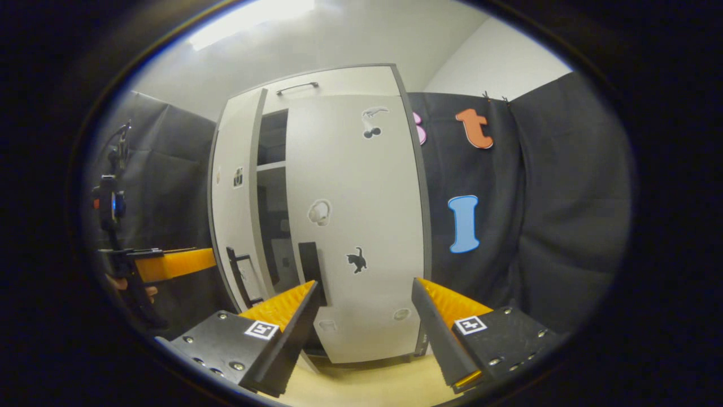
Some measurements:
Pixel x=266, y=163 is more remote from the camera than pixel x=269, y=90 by 269 millimeters.
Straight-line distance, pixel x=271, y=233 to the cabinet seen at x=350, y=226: 460 millimeters.
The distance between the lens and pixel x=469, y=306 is 86 millimeters.
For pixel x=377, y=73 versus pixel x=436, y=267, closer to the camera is pixel x=377, y=73.
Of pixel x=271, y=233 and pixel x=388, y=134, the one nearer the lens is pixel x=388, y=134.
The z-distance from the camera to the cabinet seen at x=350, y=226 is 343 millimeters.
